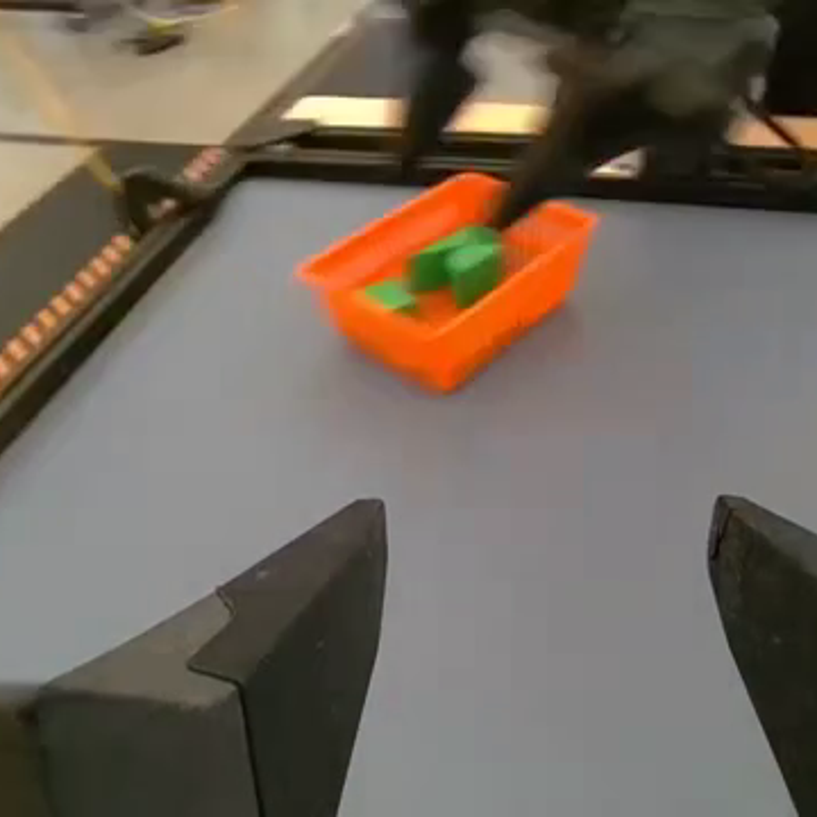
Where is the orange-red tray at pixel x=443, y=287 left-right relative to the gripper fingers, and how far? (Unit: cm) left 3.6
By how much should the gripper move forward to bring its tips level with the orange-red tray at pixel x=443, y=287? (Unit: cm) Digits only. 39.4
